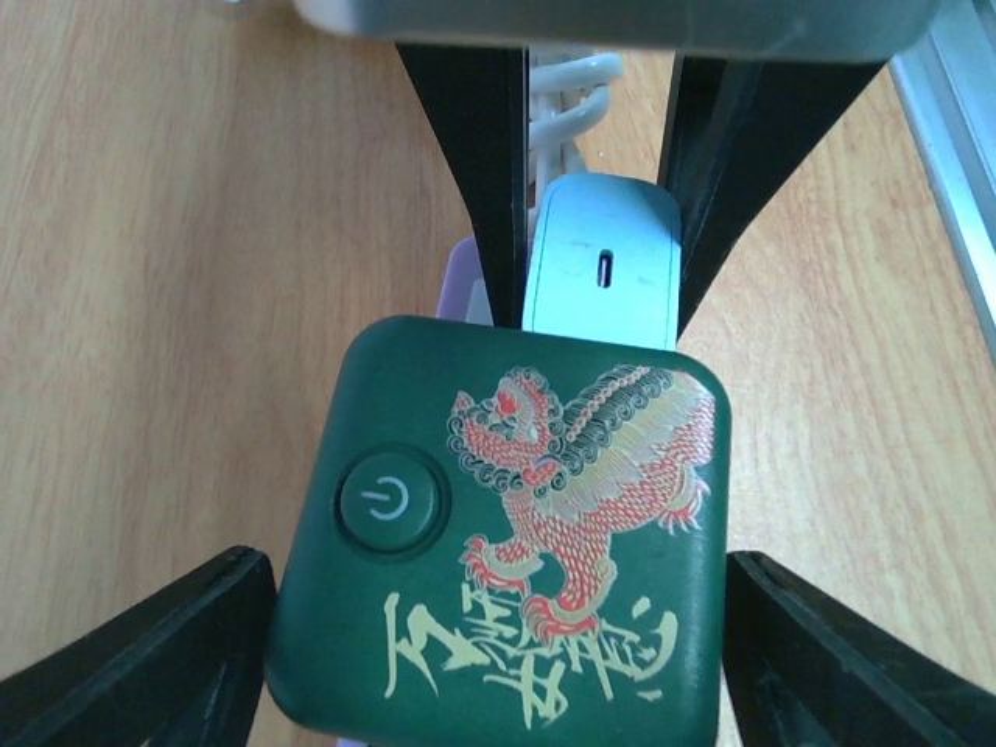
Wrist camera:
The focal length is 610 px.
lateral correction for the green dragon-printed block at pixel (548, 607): Right by 6 mm.
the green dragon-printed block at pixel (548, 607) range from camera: 72 mm.
